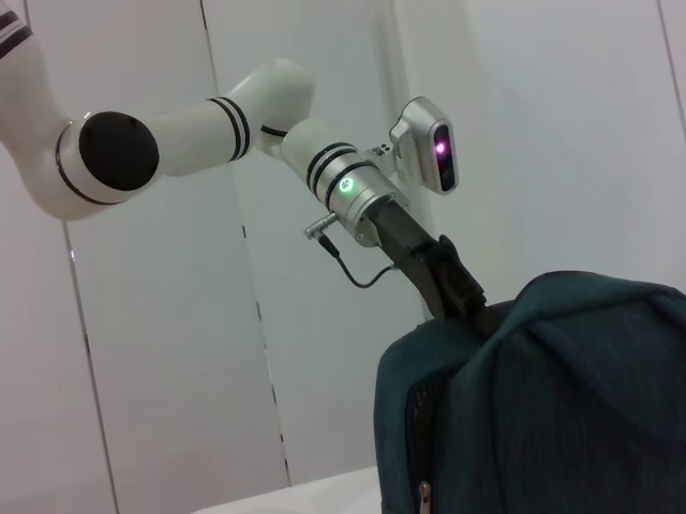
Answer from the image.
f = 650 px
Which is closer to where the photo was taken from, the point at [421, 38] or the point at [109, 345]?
The point at [421, 38] is nearer.
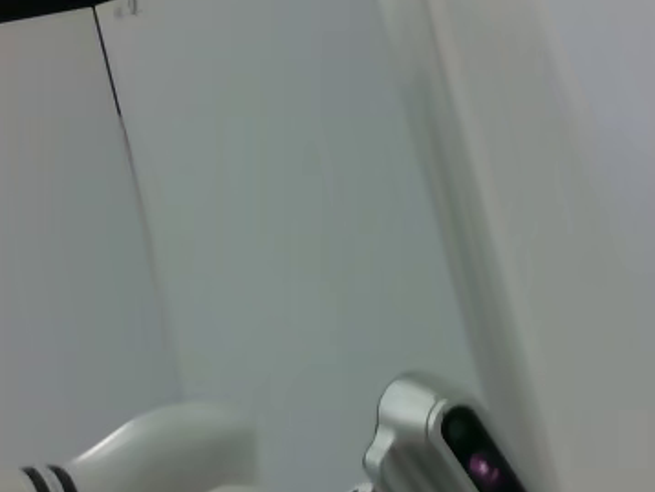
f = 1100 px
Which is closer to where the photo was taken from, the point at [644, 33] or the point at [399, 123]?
The point at [644, 33] is nearer.
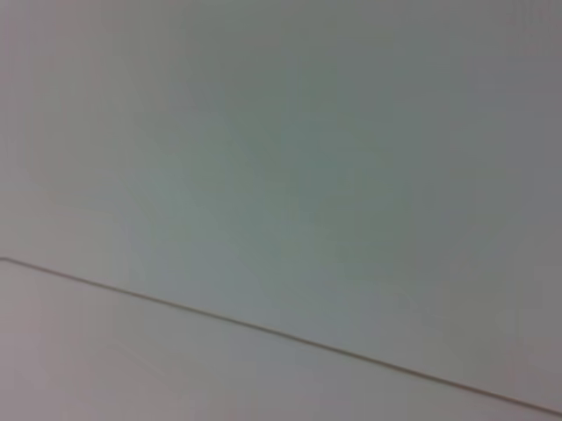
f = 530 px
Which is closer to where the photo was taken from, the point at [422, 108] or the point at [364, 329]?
The point at [422, 108] is nearer.
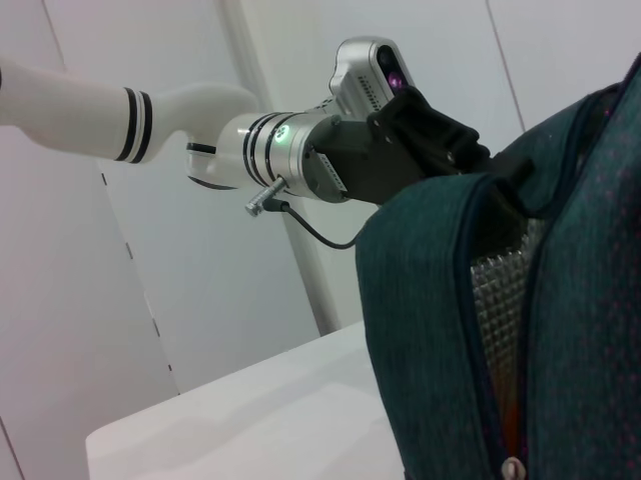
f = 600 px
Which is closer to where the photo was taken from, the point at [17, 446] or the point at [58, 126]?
The point at [58, 126] is nearer.
